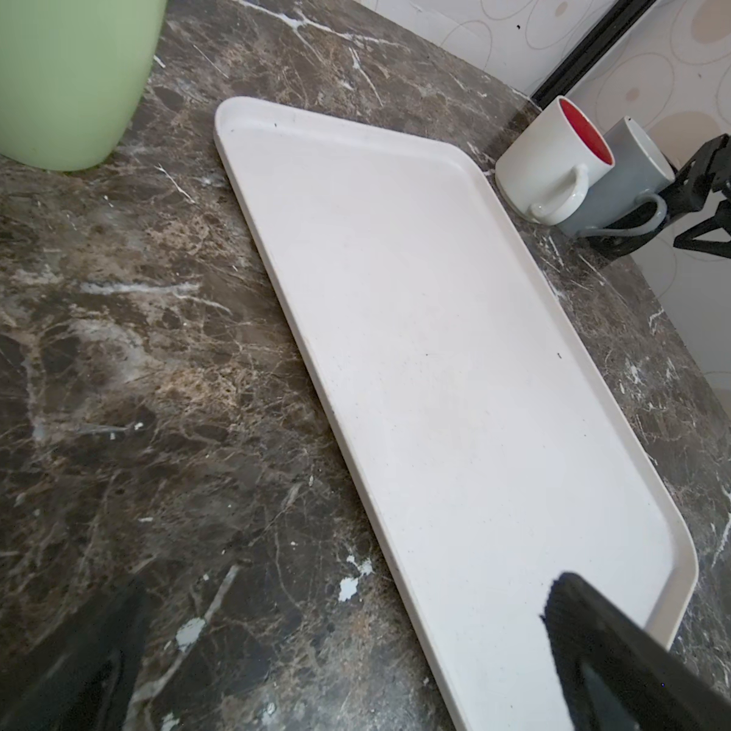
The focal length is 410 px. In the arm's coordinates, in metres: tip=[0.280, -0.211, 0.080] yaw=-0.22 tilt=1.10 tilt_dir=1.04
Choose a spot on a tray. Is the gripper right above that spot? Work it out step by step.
Tray: pixel (430, 348)
Spot straight below the gripper: (237, 617)
Error right in the picture ≈ 0.106 m
Error up in the picture ≈ 0.140 m
Picture right, in the arm's axes = (cos(yaw), sin(yaw)) = (cos(-0.22), sin(-0.22)) = (0.976, -0.218)
Picture up, in the arm's axes = (-sin(yaw), cos(yaw)) = (0.218, 0.976)
Move = error right × picture right + error up × picture up = 0.106 × (0.976, -0.218) + 0.140 × (0.218, 0.976) = (0.134, 0.114) m
Goal = tip + move = (0.280, -0.211) + (0.134, 0.114) = (0.414, -0.097) m
Distance to move = √(0.134² + 0.114²) = 0.176 m
Lined up (within 0.02 m)? 0.176 ≥ 0.02, so no
